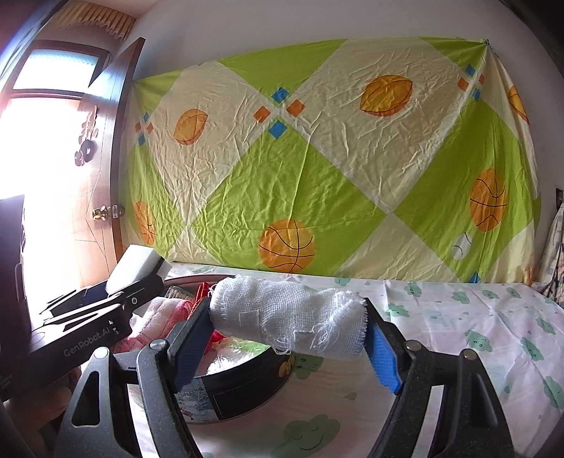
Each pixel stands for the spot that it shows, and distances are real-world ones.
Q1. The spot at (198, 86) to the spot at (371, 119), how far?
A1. Approx. 53.5cm.

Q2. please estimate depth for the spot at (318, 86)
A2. Approx. 42.7cm.

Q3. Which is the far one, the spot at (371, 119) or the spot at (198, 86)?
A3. The spot at (198, 86).

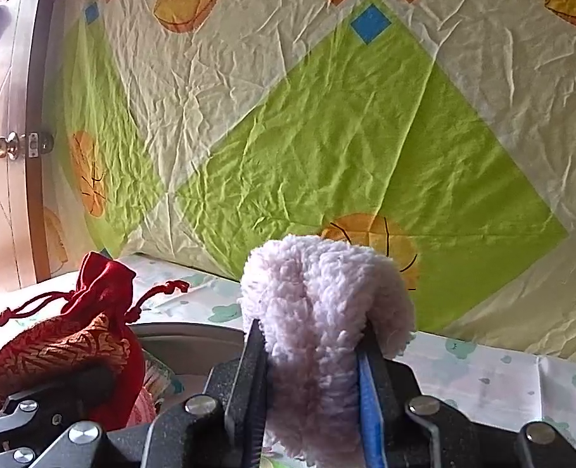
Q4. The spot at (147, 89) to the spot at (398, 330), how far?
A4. Approx. 59.1cm.

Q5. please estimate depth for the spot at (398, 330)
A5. Approx. 11.9cm.

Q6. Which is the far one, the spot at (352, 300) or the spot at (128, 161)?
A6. The spot at (128, 161).

